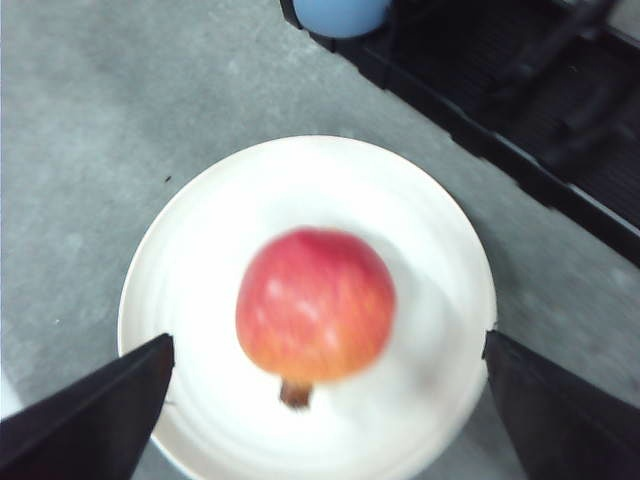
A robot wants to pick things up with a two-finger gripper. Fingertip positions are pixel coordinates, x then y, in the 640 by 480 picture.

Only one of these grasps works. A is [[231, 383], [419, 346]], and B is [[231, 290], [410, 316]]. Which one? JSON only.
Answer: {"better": "B", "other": "slips"}

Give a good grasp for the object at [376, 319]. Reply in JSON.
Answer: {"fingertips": [[245, 370], [384, 244]]}

